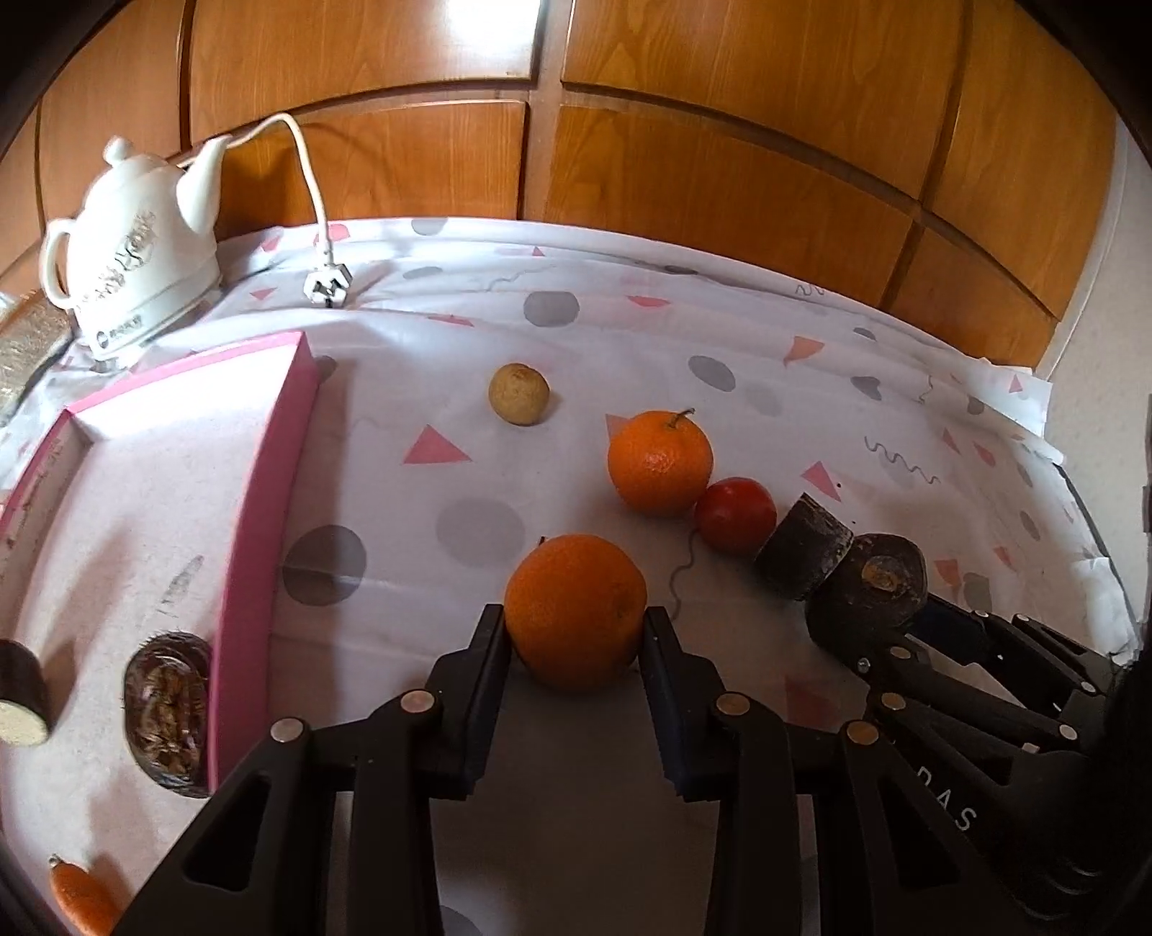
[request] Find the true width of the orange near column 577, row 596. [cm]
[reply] 3.5 centimeters
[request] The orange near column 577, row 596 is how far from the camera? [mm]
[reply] Depth: 102 millimeters.
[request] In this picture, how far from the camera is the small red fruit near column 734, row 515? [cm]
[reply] About 14.8 centimeters.
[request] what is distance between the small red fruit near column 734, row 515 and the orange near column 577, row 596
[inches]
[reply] Best guess: 2.9 inches.
